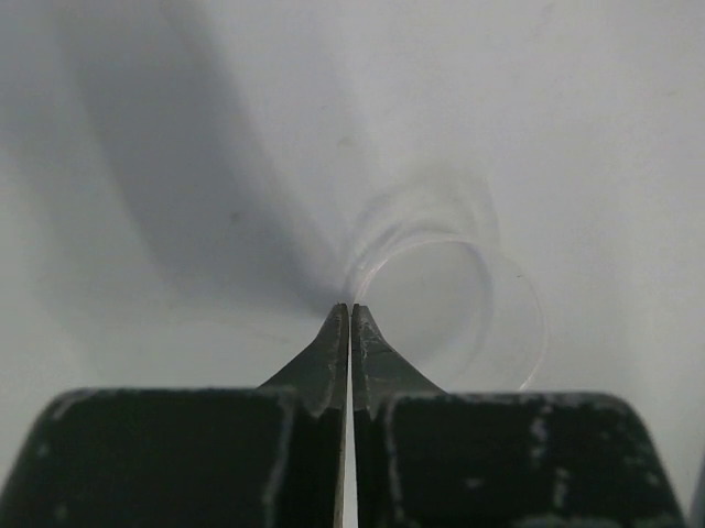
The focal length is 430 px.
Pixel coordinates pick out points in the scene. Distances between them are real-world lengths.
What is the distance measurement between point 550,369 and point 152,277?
0.520ft

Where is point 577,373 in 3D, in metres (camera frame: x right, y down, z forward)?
(0.094, 0.045, 0.180)

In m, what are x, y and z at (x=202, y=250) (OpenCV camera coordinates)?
(-0.052, -0.006, 0.144)

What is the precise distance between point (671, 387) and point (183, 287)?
0.675 ft

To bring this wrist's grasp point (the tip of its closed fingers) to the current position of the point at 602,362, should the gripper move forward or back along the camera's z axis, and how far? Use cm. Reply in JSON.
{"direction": "forward", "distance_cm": 3.0}

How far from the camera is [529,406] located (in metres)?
0.034

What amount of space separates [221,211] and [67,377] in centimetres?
8.0

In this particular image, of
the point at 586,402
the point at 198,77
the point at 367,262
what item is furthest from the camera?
the point at 367,262

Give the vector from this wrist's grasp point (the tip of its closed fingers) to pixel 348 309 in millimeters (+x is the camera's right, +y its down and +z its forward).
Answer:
(-1, -2, 7)

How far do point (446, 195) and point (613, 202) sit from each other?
6.7 centimetres

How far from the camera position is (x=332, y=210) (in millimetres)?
148

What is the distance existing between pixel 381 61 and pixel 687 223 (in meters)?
0.137

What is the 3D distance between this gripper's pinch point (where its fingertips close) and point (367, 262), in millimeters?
21

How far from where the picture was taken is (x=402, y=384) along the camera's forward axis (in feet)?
0.274

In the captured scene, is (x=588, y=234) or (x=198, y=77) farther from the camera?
(x=588, y=234)

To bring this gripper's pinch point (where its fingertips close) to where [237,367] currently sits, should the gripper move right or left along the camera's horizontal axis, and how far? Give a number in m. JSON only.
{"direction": "left", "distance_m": 0.041}

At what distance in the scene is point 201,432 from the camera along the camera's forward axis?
3.3cm

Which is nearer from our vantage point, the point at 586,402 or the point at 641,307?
the point at 586,402

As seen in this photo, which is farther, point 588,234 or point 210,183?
point 588,234

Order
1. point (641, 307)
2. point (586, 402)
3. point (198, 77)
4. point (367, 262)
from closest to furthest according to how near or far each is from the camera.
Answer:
point (586, 402)
point (198, 77)
point (367, 262)
point (641, 307)

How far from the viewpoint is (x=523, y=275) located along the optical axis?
16.4cm

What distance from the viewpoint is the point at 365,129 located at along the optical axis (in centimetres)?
14.3

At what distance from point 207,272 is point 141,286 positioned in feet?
0.073

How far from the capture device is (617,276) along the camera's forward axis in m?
0.170

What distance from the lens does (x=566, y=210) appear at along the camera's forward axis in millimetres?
161

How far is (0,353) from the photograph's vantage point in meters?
0.143

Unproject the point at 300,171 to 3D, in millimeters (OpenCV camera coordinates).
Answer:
(-19, -32, 143)
